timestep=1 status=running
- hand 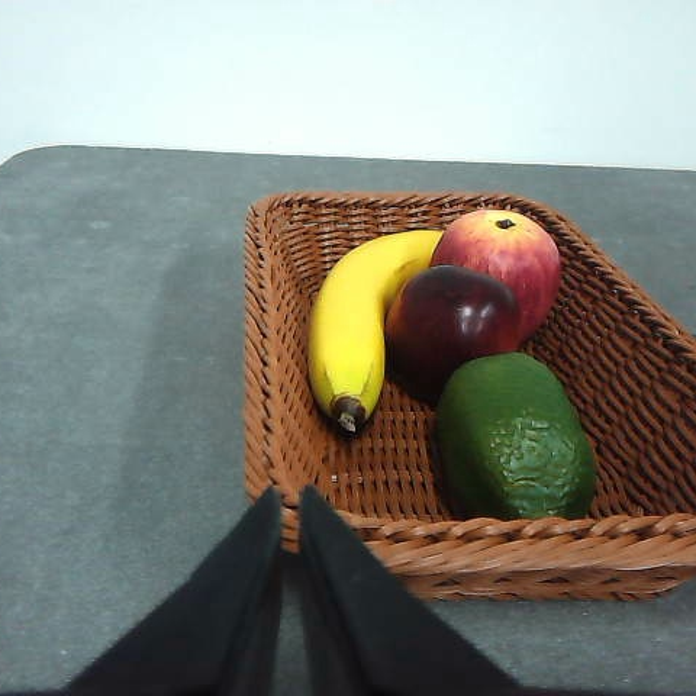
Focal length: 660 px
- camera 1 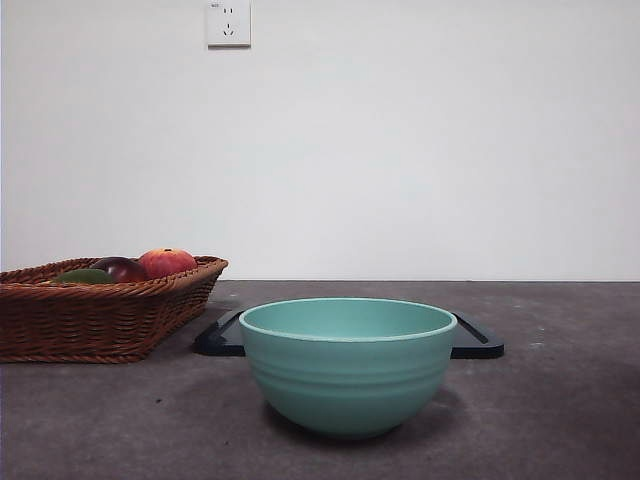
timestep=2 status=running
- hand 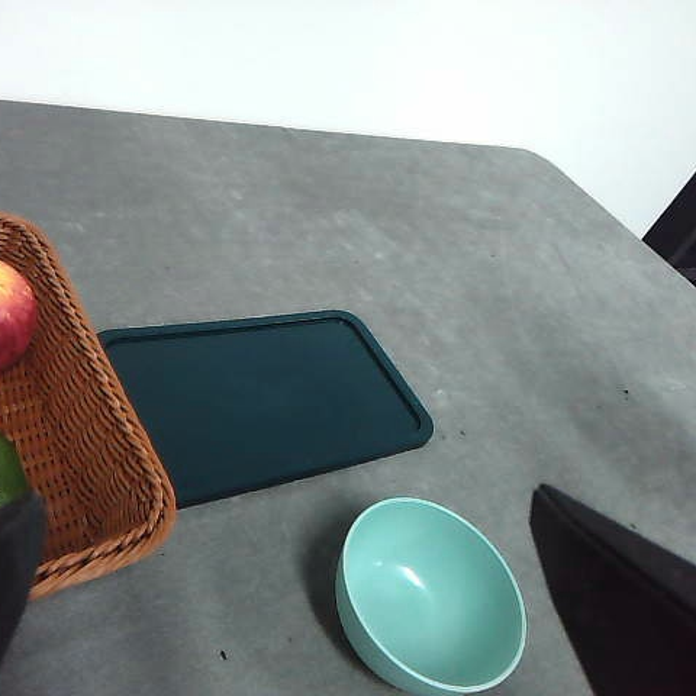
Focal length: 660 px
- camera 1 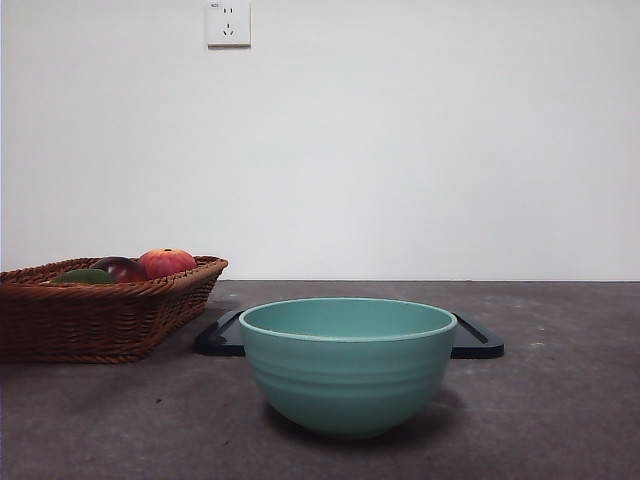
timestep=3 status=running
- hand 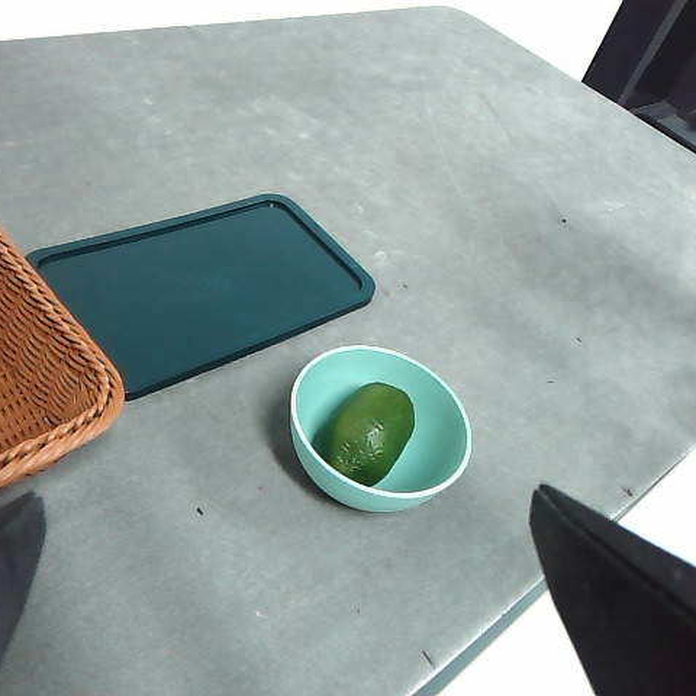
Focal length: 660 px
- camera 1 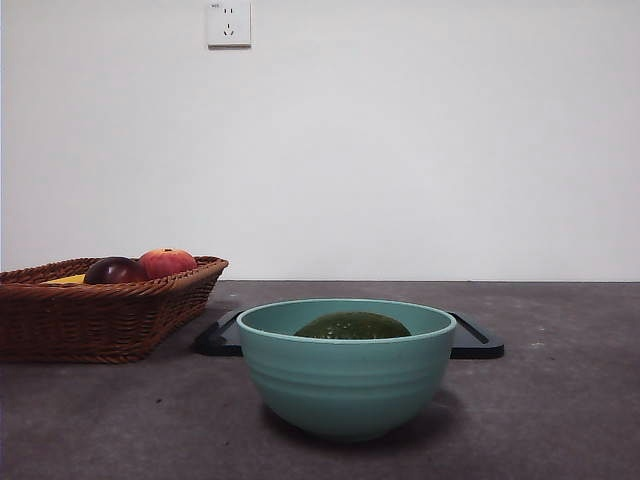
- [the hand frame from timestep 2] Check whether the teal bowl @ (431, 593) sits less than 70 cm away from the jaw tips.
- yes
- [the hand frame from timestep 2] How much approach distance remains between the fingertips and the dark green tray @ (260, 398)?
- 38.2 cm
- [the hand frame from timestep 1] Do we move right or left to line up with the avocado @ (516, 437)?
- right
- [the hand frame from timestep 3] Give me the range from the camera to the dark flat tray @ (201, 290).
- 54.7 cm
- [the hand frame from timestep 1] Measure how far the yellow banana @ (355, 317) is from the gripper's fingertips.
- 20.2 cm
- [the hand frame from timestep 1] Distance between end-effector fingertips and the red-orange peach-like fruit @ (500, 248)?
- 25.1 cm
